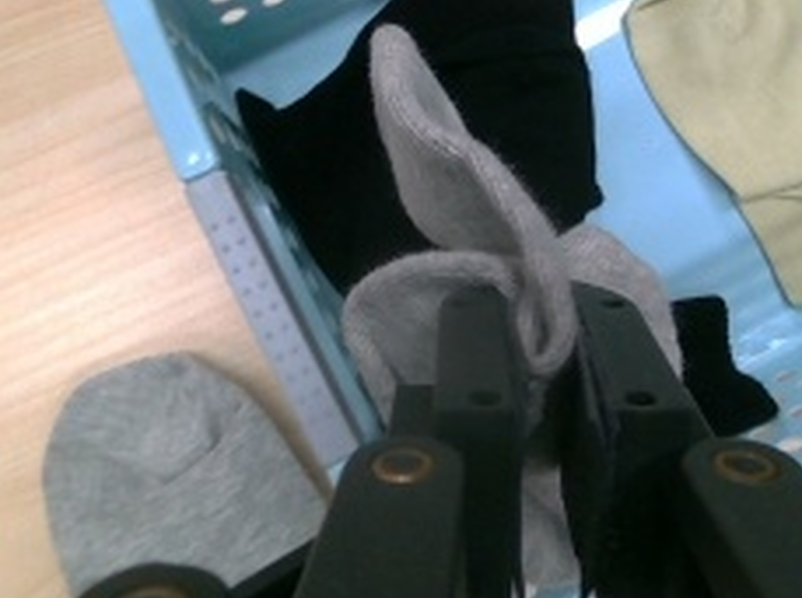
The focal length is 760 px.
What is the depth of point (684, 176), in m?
0.290
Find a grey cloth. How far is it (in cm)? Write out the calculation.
Location: (176, 480)
Opposite edges: (43, 479), (295, 462)
Apparent span = sqrt((295 - 43)^2 + (479 - 462)^2) = 253 px
True span ≈ 8.0 cm
Distance from the camera = focal length * true span / apparent span = 760 * 8.0 / 253 = 24.0 cm
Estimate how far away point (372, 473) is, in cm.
7.0
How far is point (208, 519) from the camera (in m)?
0.262
